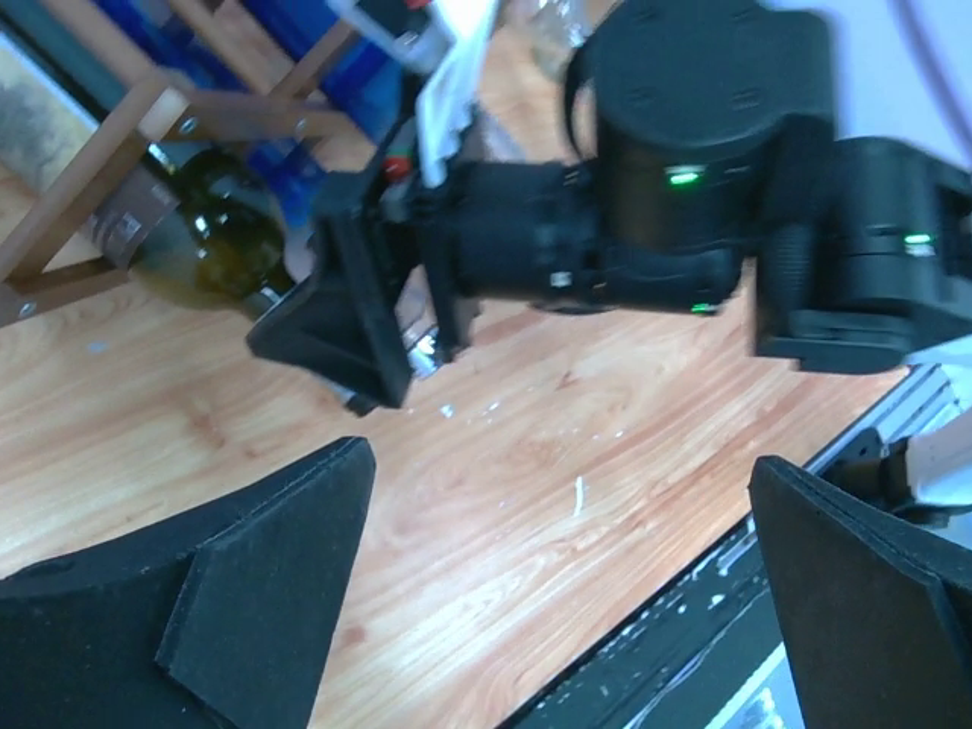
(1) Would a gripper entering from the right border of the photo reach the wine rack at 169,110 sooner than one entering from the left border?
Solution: No.
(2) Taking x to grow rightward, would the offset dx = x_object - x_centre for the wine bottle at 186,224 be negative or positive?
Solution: Negative.
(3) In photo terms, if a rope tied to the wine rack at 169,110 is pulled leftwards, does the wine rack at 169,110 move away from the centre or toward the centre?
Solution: Away from the centre.
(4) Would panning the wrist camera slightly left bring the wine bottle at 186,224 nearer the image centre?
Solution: Yes.
